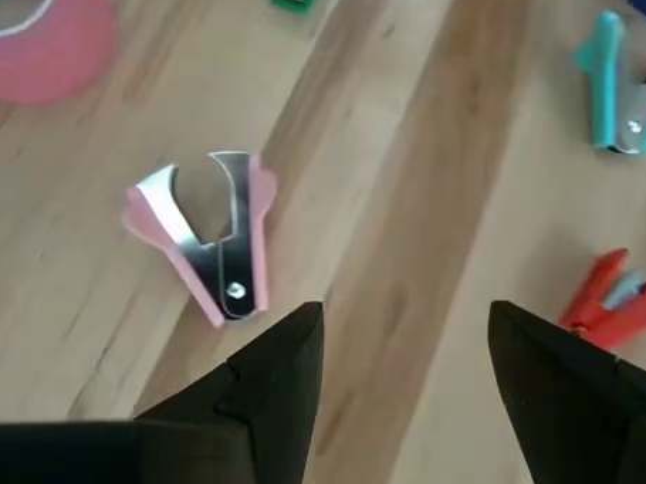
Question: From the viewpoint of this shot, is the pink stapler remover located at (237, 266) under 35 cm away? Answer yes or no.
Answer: yes

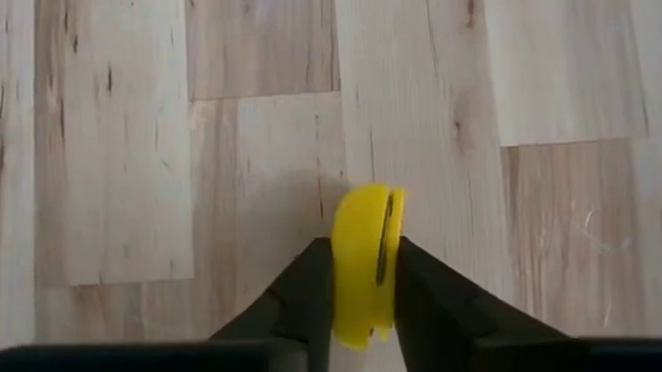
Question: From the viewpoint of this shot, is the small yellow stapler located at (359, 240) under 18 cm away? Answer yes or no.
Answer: yes

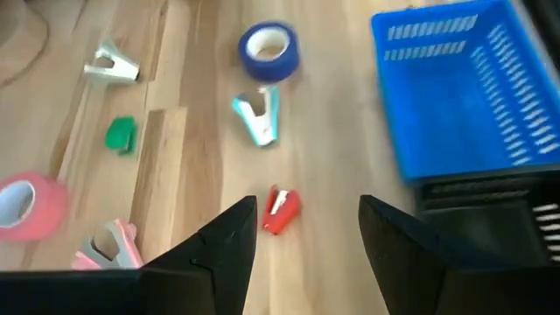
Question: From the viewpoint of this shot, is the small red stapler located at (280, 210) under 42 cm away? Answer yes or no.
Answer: yes

